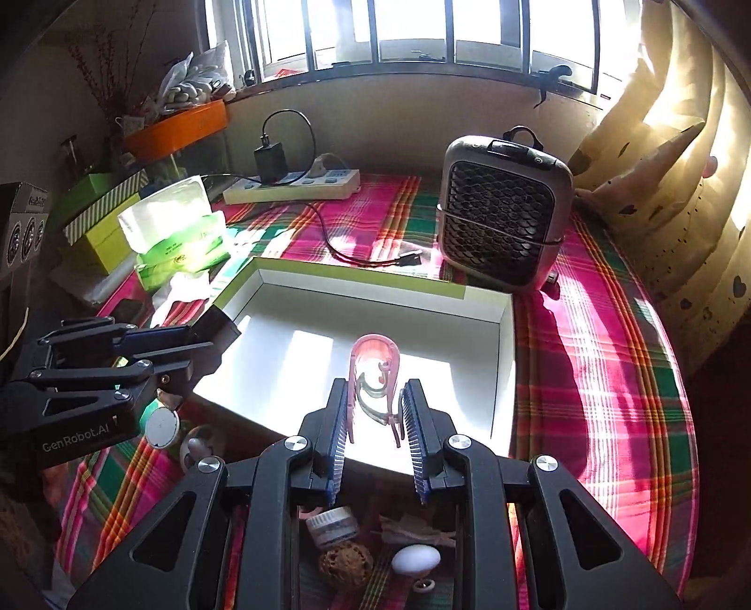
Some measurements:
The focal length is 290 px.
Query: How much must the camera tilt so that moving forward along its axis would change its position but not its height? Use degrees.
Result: 45
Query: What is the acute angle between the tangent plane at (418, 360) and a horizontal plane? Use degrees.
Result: 0
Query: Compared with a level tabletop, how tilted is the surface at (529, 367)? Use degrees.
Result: 0
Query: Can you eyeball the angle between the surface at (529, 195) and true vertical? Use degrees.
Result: 4
